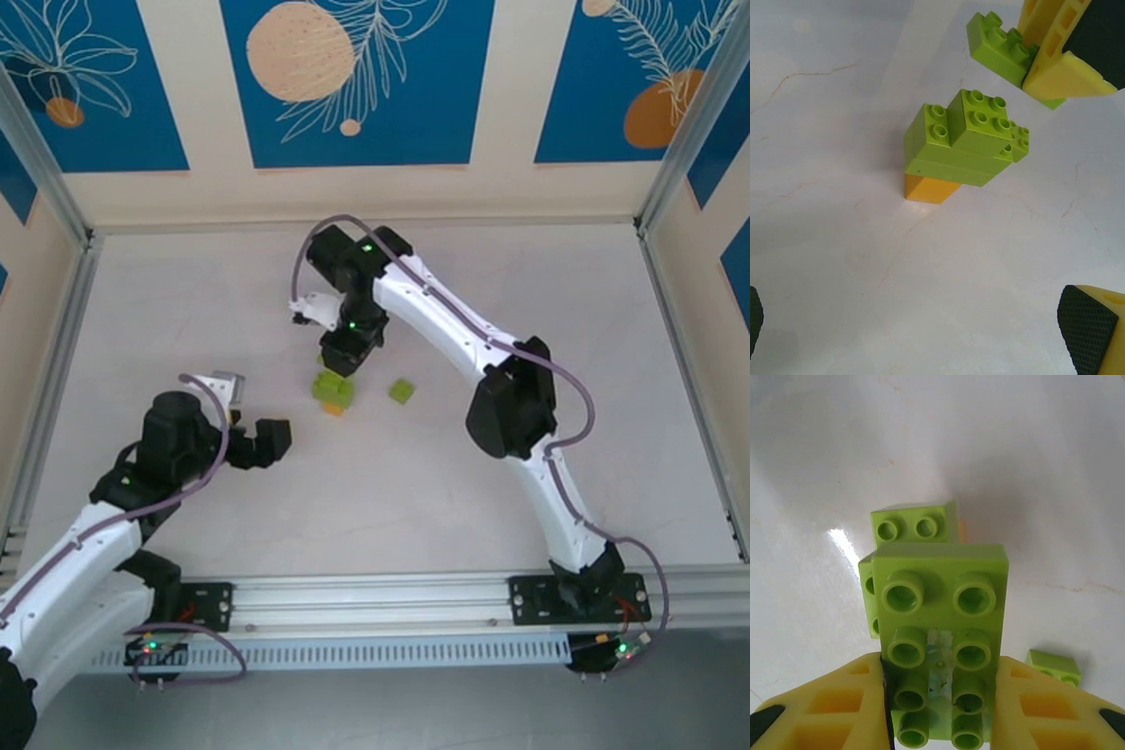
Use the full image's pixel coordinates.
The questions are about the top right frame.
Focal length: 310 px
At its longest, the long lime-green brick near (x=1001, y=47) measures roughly 1.6 in.
